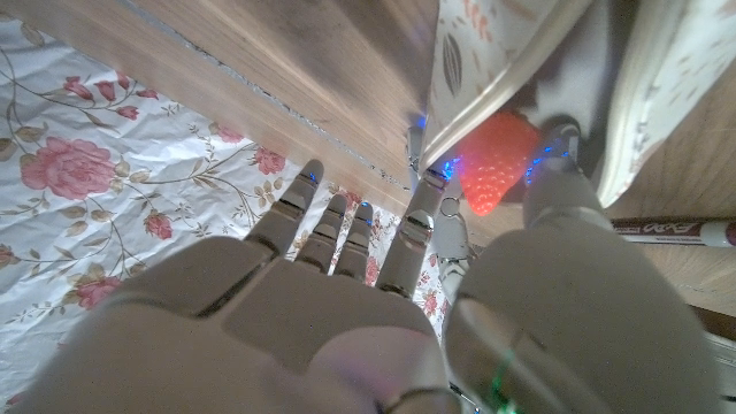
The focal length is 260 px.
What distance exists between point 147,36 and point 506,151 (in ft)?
0.997

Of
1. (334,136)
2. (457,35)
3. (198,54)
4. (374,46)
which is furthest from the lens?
(334,136)

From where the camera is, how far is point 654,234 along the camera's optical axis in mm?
213

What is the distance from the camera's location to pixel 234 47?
19.2 centimetres

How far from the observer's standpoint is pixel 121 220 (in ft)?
1.301

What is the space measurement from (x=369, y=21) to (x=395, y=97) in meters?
0.058

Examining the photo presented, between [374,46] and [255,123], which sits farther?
[255,123]

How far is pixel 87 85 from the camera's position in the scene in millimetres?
349

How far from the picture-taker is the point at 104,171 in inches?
14.71

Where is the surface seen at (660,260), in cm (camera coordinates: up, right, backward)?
(-5.0, 35.5, -31.7)

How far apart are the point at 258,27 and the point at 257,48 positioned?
0.084ft

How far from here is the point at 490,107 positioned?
0.301ft

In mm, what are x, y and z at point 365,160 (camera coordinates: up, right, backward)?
(70, -10, -349)

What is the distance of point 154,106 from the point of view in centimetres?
39.7

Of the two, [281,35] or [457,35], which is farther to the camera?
[281,35]

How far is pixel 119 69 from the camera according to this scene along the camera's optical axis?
35.0 cm

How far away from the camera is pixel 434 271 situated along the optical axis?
96.2 cm

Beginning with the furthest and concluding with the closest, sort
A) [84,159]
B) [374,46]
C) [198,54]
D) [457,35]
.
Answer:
[84,159], [198,54], [374,46], [457,35]

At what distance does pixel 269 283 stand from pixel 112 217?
19.25 inches

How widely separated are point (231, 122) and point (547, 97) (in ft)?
1.417

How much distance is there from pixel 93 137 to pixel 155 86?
106 mm

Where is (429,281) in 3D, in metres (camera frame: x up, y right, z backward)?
(-0.223, 0.212, -0.954)

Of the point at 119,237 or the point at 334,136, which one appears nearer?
the point at 334,136
